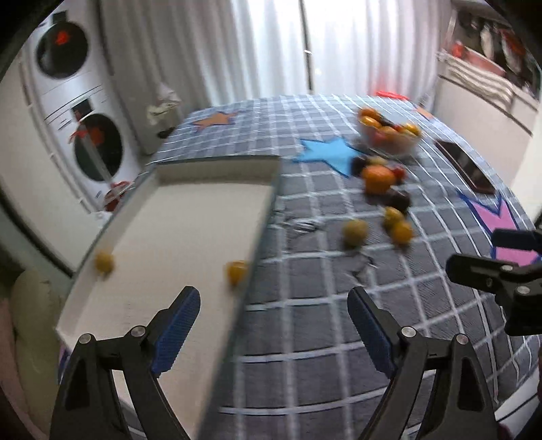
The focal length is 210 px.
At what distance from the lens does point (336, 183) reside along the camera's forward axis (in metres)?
0.252

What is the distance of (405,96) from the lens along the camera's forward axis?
4.196 ft

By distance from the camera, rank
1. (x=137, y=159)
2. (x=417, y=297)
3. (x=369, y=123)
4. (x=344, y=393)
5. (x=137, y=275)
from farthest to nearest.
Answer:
(x=137, y=159) → (x=369, y=123) → (x=137, y=275) → (x=417, y=297) → (x=344, y=393)

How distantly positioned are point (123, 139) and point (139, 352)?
1.726m

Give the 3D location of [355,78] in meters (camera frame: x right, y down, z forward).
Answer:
(0.629, -1.176, 1.200)

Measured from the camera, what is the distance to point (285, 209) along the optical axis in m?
0.232

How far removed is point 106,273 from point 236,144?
0.299 meters

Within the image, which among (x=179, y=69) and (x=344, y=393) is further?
(x=179, y=69)

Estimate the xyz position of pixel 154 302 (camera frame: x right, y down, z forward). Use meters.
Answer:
(-0.114, 0.068, 0.169)

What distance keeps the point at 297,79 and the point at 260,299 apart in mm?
1604

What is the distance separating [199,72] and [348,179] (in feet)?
5.107

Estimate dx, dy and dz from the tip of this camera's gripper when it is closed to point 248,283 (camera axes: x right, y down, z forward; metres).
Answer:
(-0.019, 0.006, 0.031)

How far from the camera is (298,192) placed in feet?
0.813

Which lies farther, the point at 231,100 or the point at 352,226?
the point at 231,100

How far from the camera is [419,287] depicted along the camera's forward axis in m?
0.152

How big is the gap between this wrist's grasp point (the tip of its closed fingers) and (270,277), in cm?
4.8

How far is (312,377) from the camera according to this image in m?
0.121

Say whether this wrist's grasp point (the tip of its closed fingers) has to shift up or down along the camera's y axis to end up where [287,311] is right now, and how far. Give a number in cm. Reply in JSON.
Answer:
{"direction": "down", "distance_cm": 2.9}

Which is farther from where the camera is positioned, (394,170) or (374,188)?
(394,170)

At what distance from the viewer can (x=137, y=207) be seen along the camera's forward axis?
0.262 meters

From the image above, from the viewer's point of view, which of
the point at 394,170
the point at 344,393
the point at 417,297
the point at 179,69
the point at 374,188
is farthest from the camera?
the point at 179,69

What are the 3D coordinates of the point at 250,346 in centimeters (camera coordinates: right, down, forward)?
(-1.7, 8.8, 14.2)

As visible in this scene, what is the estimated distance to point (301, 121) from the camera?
39.9cm

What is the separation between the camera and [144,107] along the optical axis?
133.0 centimetres

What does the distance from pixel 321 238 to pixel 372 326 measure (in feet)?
0.422

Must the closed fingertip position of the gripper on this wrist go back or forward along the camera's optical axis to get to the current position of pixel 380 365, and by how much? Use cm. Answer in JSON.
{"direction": "back", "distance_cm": 6.8}

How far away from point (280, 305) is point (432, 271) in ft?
0.495
